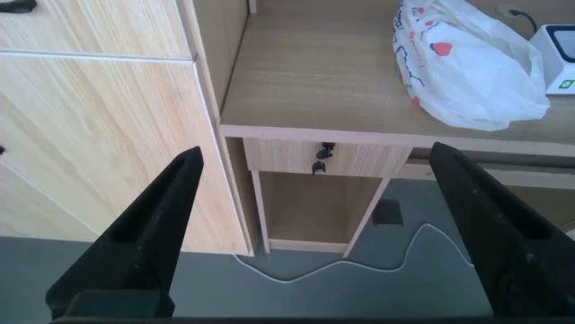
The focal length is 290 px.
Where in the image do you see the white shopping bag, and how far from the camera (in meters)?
[468, 58], 0.406 meters

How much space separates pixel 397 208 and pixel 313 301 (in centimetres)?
48.0

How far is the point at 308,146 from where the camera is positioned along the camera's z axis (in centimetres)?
50.4

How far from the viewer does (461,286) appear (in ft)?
3.323

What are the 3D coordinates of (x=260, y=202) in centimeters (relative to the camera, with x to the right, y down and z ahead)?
(-6.2, 7.7, 73.1)

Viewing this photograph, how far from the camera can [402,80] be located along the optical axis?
1.706ft

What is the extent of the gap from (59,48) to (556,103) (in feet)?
2.533

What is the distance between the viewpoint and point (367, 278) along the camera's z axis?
103.1 cm

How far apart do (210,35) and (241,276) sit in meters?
0.838

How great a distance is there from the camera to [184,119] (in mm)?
462

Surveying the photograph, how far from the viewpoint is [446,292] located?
3.292 ft

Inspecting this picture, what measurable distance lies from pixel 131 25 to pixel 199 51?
8.0cm

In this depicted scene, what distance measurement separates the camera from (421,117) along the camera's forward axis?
1.560ft

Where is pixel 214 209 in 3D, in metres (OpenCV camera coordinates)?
(-0.171, 0.092, 0.712)

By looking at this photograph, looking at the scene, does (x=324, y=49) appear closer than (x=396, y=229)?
Yes

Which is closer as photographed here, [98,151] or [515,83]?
[515,83]

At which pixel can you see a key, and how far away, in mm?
(322, 155), 506 mm

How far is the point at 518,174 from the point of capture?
1.795 feet

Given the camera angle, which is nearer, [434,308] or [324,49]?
[324,49]
